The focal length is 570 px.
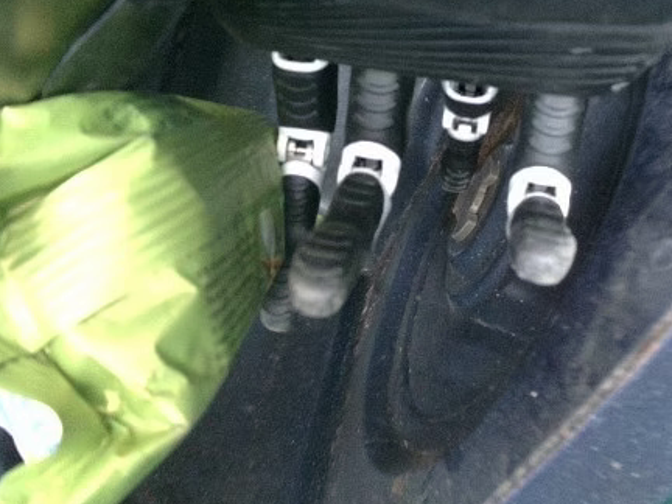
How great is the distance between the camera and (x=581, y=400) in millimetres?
105

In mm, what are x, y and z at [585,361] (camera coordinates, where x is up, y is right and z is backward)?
(-24, 51, -110)

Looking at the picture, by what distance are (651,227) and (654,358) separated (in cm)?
2.9

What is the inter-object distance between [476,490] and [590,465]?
0.03 meters

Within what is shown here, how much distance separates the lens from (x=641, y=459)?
0.10m

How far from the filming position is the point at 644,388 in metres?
0.10

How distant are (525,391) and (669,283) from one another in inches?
1.95

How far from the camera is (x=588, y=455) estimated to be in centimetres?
10.7

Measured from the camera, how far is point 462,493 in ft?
0.45

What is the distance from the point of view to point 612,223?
0.399ft

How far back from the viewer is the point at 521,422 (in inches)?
4.92

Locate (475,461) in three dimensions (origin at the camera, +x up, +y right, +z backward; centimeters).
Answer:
(-5.5, 3.4, -13.9)

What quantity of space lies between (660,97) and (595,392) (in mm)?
73

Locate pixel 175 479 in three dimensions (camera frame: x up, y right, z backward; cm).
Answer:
(-10.7, -7.7, -25.1)

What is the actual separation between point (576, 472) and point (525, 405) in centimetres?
2.2

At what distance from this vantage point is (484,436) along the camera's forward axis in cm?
14.1

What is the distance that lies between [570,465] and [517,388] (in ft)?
0.10

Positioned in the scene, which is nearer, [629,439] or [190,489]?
[629,439]

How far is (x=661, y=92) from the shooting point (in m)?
0.12
